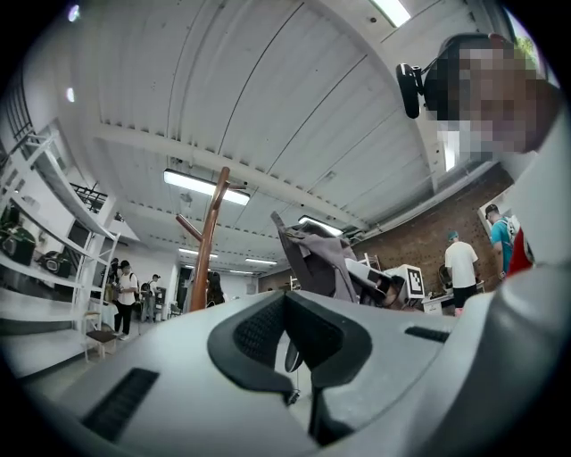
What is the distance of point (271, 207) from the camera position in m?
2.62

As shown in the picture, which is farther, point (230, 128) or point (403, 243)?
point (403, 243)

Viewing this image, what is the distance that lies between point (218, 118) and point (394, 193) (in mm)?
3273

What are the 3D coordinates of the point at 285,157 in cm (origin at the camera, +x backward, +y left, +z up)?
(-168.4, -0.2, 94.7)

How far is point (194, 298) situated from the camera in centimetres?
26.7

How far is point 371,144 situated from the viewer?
1.47 metres

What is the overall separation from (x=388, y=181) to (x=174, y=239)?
19.352 ft

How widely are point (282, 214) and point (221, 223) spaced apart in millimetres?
1473

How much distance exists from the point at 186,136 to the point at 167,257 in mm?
5176

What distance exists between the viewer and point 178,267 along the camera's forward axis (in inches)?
187.40

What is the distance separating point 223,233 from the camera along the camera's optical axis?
3379 millimetres

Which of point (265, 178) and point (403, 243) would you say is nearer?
point (265, 178)

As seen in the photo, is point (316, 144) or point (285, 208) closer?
point (316, 144)

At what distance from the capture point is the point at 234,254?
4.62 m

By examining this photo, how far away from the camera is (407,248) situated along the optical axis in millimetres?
2510

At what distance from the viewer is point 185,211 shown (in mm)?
2516

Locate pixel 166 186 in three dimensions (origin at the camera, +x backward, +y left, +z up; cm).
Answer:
(-187.5, 212.1, 73.0)

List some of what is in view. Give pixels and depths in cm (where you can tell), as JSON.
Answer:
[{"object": "rack", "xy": [206, 246], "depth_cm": 32.6}, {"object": "cap", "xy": [317, 260]}]
